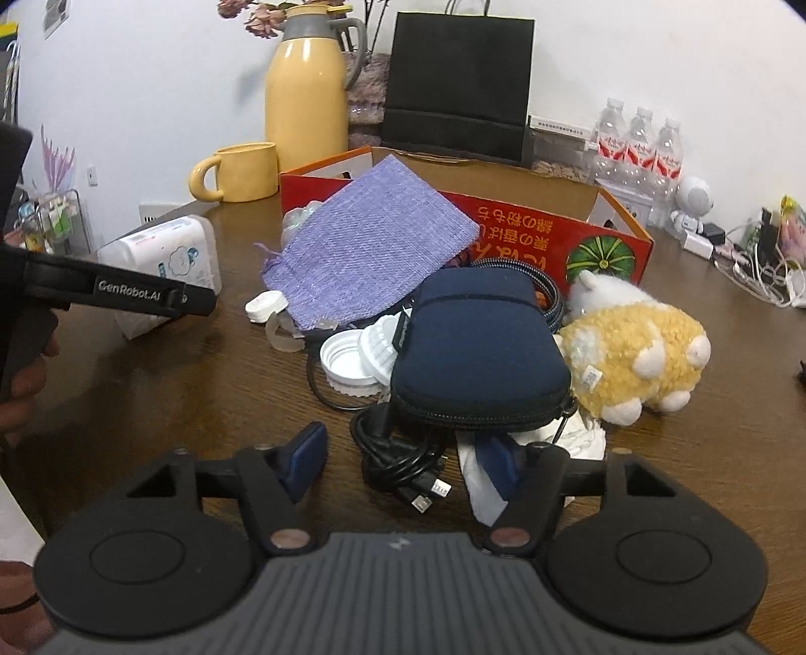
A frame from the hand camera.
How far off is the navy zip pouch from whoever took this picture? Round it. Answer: around 14 centimetres
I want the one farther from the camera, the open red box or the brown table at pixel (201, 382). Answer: the open red box
